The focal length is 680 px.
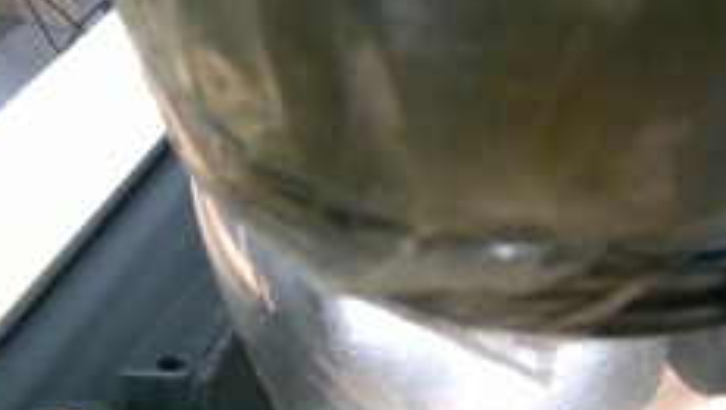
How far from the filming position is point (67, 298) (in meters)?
0.282

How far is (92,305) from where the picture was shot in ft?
0.917

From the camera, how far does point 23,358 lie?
26.5 centimetres

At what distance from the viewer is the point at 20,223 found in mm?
322

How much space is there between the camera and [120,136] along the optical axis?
0.353m

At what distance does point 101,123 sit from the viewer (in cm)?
36.2

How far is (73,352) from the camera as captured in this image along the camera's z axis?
0.866 feet

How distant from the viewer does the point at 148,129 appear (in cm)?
35.4

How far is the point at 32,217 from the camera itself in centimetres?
32.4
